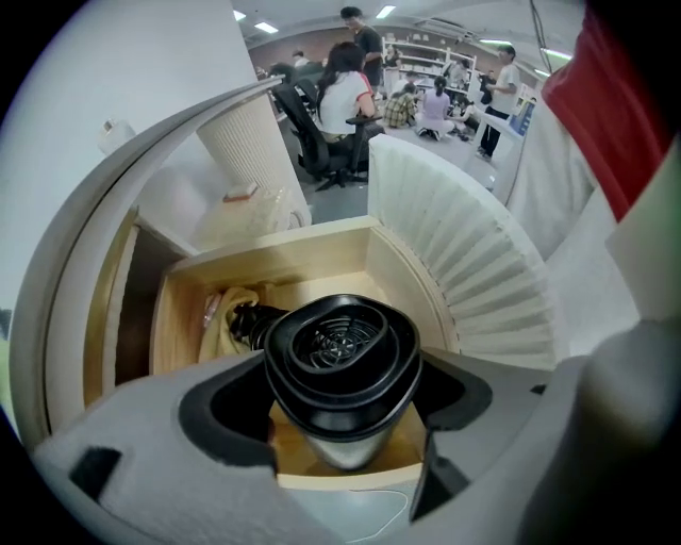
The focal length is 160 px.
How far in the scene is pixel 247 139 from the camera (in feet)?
1.44

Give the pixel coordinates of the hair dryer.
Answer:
[341,367]

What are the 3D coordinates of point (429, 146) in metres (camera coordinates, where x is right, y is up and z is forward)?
(1.285, 1.806, 1.827)

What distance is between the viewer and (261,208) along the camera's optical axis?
51.7 centimetres

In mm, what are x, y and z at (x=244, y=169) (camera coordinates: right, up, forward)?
(-382, 394, 515)

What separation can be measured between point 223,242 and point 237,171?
0.970 feet

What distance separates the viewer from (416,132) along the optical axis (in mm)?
2033

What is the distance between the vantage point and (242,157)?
47.4cm

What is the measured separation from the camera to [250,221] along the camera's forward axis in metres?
0.49

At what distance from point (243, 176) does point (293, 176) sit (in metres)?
0.24

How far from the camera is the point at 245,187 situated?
1.785ft

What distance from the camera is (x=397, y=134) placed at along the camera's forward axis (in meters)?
2.03

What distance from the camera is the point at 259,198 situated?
543mm
